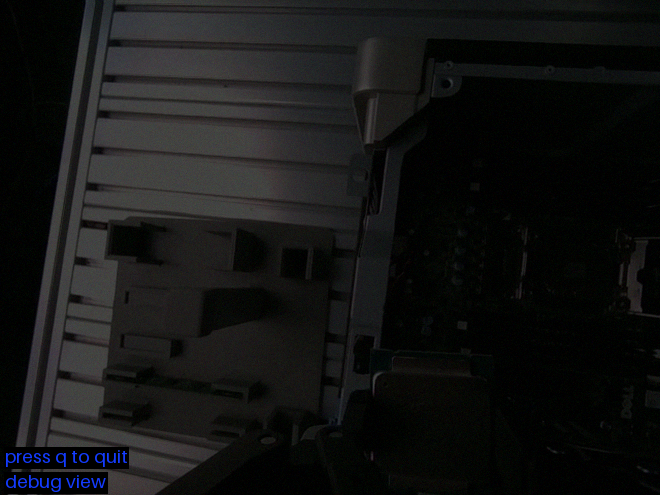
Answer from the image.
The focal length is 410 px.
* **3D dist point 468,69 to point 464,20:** 8.1 in
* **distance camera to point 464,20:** 14.3 in
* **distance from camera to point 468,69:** 8.0 in
